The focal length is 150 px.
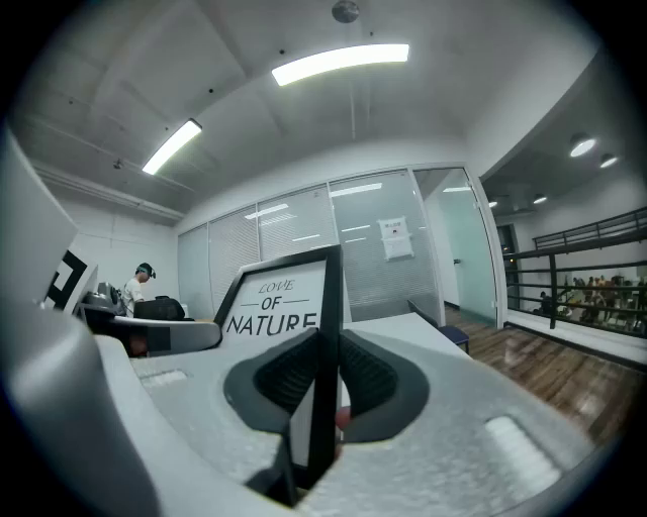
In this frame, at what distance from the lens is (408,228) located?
1.627 meters

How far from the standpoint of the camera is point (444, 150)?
5.154 feet

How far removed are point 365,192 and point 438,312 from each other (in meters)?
1.680

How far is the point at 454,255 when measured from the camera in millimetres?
2236

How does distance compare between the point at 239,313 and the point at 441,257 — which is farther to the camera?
the point at 441,257

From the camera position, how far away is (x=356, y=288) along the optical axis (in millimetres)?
1695

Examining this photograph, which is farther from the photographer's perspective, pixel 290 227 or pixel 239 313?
pixel 290 227

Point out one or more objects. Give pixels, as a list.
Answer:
- distant person (139, 283)

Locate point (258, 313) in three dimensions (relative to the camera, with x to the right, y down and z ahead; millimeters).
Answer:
(-67, 57, 138)

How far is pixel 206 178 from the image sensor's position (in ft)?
7.443

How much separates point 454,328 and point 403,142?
2.337 m

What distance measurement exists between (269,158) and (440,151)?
2.490 m

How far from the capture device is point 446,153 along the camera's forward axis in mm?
1565

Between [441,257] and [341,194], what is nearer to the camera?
[341,194]

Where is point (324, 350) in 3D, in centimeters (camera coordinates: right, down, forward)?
(-0.2, 7.0, 10.2)

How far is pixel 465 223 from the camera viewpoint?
5.964 feet

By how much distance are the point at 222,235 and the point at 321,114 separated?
2.407 meters

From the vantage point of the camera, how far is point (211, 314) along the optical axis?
2.068 metres
